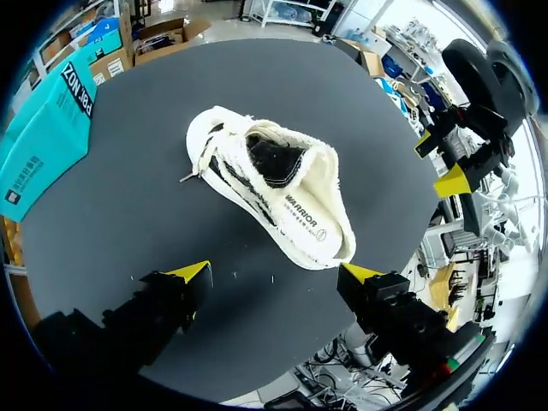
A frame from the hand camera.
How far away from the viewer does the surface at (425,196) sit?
36.4 centimeters

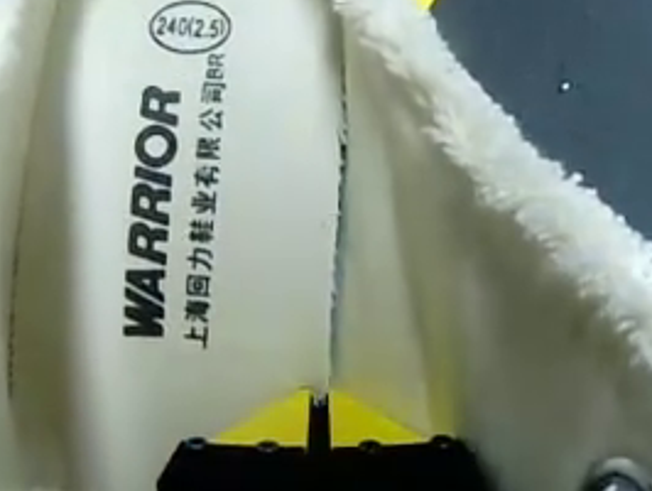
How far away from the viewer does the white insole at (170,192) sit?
9.5 centimeters

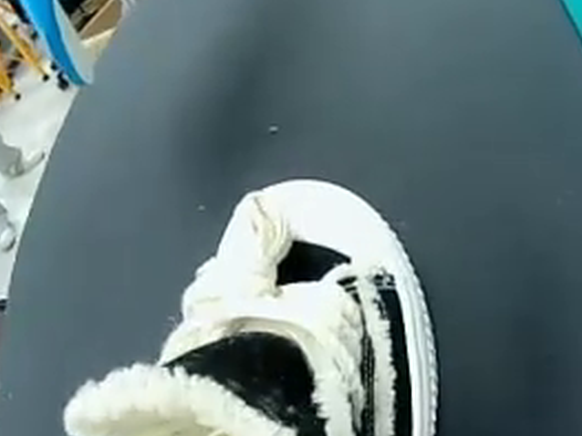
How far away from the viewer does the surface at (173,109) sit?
36.6 centimeters

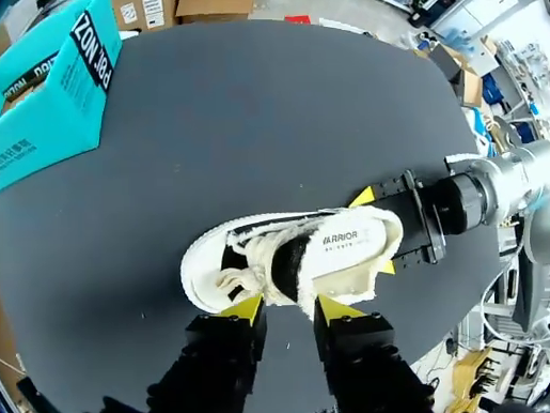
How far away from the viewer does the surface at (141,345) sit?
20.7 centimeters

